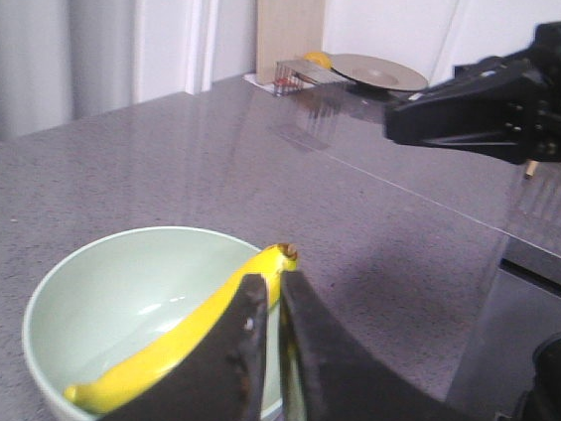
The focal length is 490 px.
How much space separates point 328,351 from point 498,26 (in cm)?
115.0

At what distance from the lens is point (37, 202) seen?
0.559 meters

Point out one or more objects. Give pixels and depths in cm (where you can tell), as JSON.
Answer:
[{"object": "wire rack", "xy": [296, 73]}, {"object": "dish", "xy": [376, 71], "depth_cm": 119.9}, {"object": "bowl", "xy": [114, 292], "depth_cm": 41.6}]

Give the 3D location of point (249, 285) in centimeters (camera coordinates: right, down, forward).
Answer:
(-0.7, 1.6, 10.6)

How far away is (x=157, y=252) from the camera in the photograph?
1.422ft

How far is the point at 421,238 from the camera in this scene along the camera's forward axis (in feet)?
2.250

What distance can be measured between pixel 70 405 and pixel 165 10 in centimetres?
67.5

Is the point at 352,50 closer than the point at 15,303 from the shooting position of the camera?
No

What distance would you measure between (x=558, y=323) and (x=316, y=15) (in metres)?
0.807

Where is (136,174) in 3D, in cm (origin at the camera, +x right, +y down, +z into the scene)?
(-19.4, -4.9, 65.6)

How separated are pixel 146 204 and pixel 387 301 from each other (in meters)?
0.312

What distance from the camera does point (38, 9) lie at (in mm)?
631

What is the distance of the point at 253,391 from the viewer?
6.6 centimetres

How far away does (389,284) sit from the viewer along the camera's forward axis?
585 millimetres

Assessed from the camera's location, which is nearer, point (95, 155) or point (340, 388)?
point (340, 388)

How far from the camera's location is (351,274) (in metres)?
0.586

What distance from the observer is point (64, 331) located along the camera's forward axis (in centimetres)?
36.4

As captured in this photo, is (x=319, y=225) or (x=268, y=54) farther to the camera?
(x=268, y=54)
